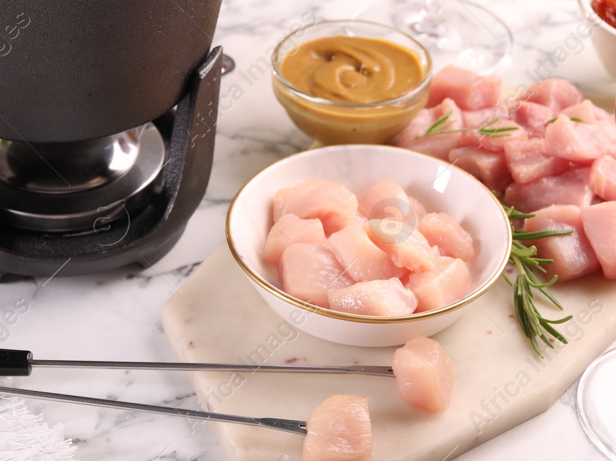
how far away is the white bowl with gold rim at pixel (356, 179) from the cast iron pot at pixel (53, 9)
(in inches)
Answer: 7.5 inches.
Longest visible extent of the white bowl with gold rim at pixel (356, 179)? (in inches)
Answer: 5.0 inches.
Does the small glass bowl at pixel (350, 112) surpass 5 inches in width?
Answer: No.
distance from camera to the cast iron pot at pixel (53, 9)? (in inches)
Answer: 25.1 inches.
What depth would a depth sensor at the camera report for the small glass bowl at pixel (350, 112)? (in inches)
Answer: 30.7 inches.
